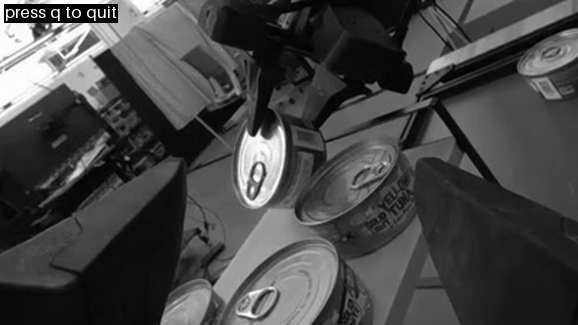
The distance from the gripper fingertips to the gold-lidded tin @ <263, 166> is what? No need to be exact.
27cm.
